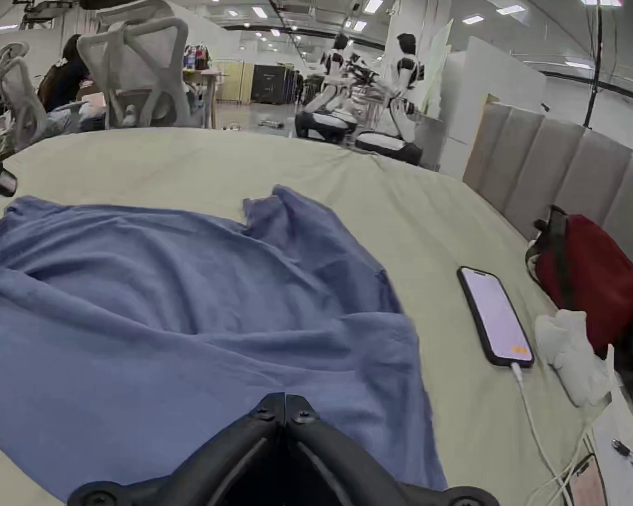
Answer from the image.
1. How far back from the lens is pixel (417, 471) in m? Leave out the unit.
0.125
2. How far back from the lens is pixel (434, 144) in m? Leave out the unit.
2.800
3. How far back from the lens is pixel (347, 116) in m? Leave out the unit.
3.684
